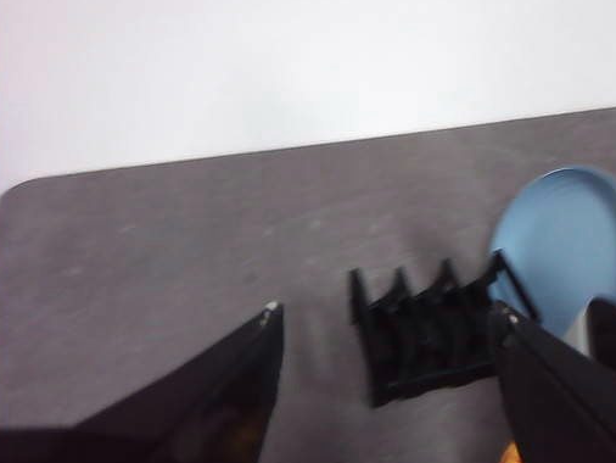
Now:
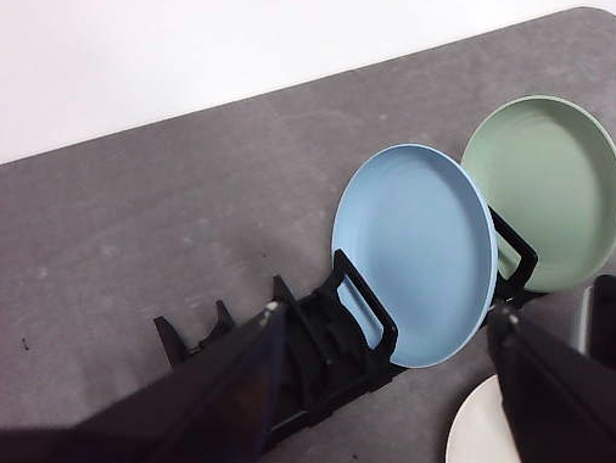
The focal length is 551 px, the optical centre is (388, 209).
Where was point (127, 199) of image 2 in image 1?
[333, 191]
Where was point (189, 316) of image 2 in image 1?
[368, 283]
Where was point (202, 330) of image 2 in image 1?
[379, 294]
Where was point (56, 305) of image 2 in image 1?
[274, 256]
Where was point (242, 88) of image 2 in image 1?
[432, 121]
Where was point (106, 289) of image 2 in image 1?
[310, 252]
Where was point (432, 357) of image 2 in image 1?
hidden
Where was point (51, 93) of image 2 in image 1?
[294, 104]
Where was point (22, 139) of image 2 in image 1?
[266, 136]
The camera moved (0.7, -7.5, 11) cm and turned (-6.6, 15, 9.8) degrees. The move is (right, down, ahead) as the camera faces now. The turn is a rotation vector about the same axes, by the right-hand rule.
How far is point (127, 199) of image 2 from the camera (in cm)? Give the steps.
In image 1: (333, 191)
Lens distortion: small
Corrected for the turn = (333, 191) rotated by (6.6, -15, -9.8) degrees = (171, 147)
Disparity in y = 147 - 199 = -52 px
Pixels from centre = 147 - 209 = -62 px
Depth = (focal length * move down - pixels from centre * move ahead) / disparity = (551 * (-7.5) - (-62) * 11) / (-52) = (-4132.5 - (-682)) / (-52) = -3450.5 / (-52) = 66.4 cm
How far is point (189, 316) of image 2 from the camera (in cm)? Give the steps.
In image 1: (368, 283)
Lens distortion: small
Corrected for the turn = (368, 283) rotated by (6.6, -15, -9.8) degrees = (228, 236)
Disparity in y = 236 - 316 = -80 px
Pixels from centre = 236 - 209 = 27 px
Depth = (focal length * move down - pixels from centre * move ahead) / disparity = (551 * (-7.5) - 27 * 11) / (-80) = (-4132.5 - 297) / (-80) = -4429.5 / (-80) = 55.4 cm
